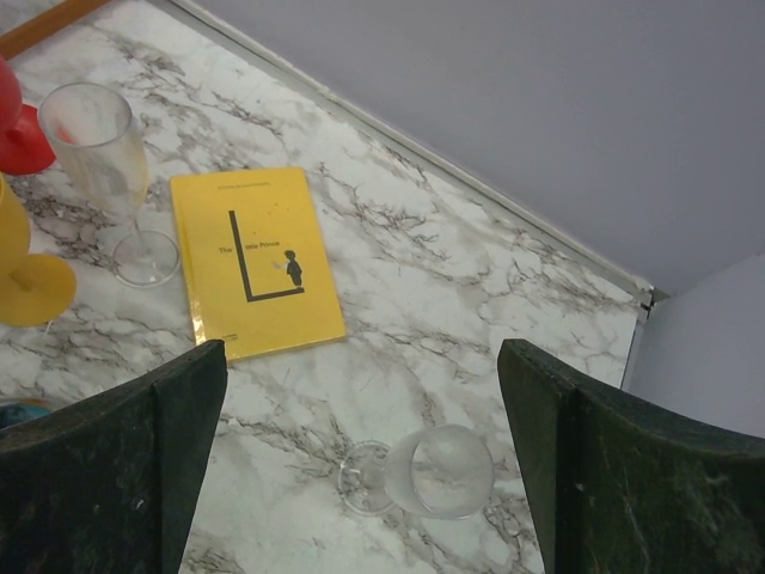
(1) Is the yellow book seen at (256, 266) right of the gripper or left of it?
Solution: I'd say left.
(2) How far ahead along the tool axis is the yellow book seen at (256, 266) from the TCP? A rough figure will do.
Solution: 26 centimeters from the fingertips.
